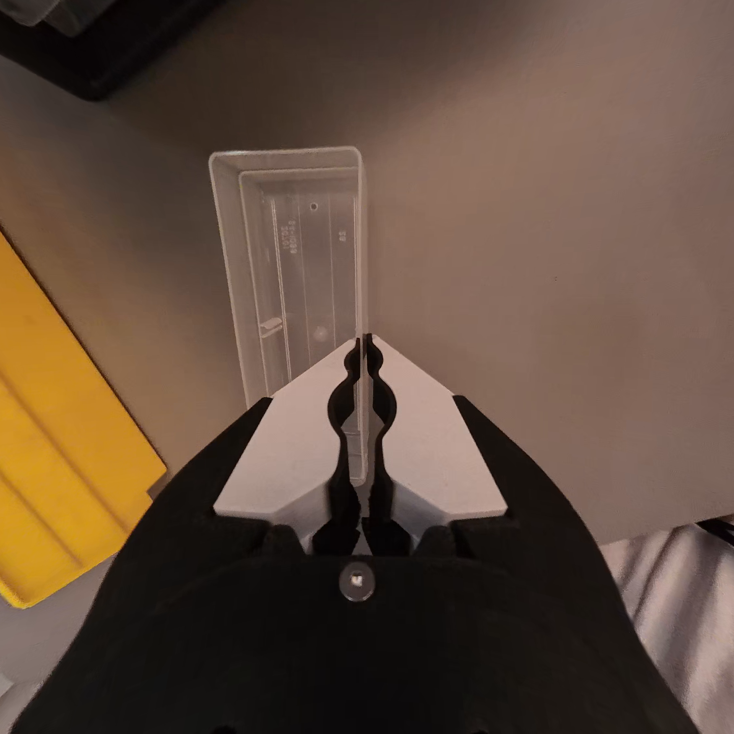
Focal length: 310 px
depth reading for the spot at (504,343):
17.6 cm
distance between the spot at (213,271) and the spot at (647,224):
23.2 cm
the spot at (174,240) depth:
18.2 cm
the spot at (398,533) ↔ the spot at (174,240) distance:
23.9 cm
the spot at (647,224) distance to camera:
15.1 cm
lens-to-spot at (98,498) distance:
18.1 cm
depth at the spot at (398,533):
21.8 cm
